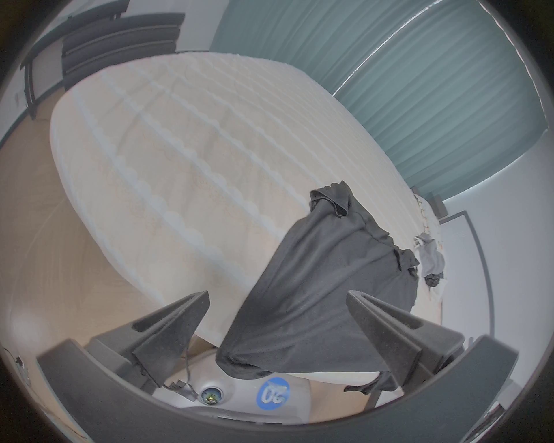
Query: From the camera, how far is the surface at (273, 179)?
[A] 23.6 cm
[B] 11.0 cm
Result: A
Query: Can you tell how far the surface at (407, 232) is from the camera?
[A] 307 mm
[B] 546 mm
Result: B
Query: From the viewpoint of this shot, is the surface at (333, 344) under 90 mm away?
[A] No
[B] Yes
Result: A
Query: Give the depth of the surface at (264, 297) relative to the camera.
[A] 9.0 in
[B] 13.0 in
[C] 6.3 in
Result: C
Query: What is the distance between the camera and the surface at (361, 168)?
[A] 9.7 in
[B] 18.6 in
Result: B
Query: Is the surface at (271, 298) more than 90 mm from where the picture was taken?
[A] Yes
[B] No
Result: A
